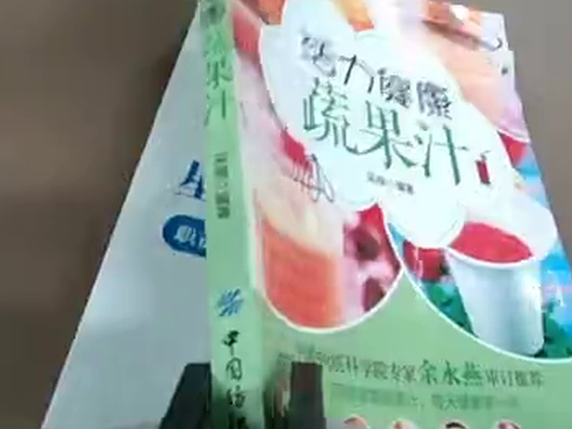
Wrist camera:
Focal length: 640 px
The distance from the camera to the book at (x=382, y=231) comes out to 21.4 centimeters.
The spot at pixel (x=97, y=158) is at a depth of 31.0 centimeters.
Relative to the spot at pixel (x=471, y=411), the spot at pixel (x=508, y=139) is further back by 9.9 centimeters.
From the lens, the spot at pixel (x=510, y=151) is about 28.8 centimeters away.
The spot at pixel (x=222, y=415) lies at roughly 14.2 centimeters from the camera.
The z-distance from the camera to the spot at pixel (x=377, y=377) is 18.4 centimeters.
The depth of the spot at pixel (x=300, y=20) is 24.1 centimeters.
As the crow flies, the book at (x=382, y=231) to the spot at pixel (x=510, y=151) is 10.8 centimeters.
